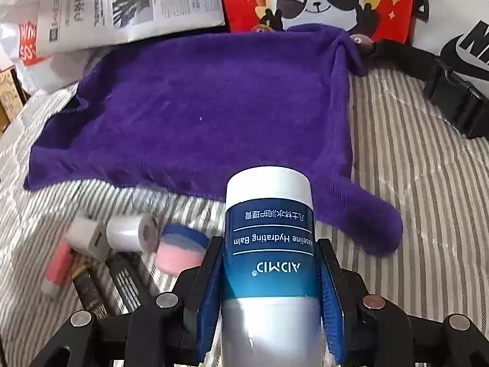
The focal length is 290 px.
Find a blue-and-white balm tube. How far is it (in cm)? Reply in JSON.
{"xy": [270, 284], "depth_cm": 8.5}
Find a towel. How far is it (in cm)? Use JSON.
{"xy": [176, 115], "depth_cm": 29.3}
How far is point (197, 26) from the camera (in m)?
0.335
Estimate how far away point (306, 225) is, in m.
0.100
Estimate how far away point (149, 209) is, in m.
0.229
